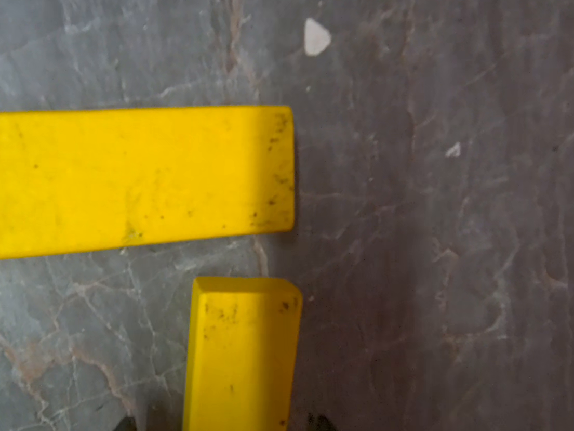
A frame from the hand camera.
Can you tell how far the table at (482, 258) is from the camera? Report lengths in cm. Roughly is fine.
The depth is 15 cm.

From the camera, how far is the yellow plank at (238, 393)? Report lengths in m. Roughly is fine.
I'd estimate 0.08 m.

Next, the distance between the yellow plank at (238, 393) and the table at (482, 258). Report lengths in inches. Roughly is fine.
Best guess: 4 in.

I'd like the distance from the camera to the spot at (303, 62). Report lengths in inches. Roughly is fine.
Depth: 4 in.

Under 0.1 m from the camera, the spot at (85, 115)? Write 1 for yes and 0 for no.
1

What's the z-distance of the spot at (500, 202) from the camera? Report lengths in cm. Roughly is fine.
Roughly 15 cm from the viewpoint.

